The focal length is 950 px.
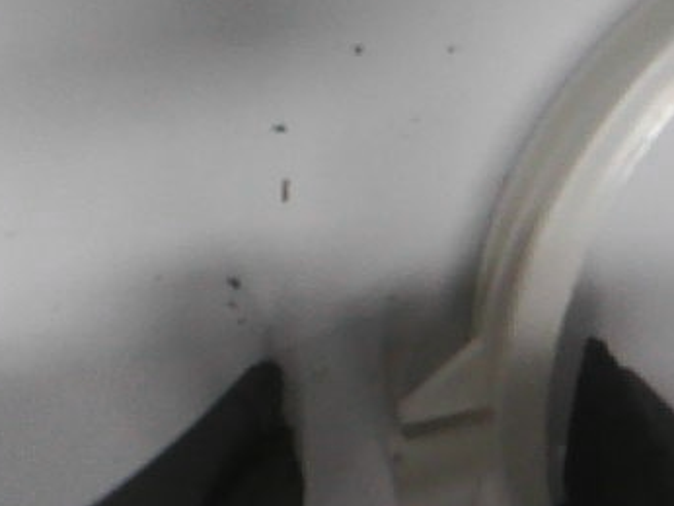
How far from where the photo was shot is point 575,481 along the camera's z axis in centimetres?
11.8

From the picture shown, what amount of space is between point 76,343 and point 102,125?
0.027 metres

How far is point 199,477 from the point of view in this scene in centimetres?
9.3

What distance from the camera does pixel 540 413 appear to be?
0.376 feet

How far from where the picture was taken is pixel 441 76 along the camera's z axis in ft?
0.377

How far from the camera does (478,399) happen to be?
0.382 feet

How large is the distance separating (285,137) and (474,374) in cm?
3.7

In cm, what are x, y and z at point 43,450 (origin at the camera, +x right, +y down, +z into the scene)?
(-3.6, 2.4, 12.5)

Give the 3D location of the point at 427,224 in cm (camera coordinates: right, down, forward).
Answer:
(1.1, -0.4, 12.0)

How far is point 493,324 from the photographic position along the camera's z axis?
0.377ft

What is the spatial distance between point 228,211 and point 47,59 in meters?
0.027

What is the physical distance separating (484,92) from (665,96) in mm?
22

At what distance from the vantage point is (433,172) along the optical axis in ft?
0.387

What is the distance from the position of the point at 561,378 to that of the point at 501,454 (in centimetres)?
1.6

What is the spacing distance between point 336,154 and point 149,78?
0.92 inches

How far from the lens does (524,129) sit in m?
0.117

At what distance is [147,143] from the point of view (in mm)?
116

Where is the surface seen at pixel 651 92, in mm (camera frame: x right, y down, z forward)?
(36, -18, 105)
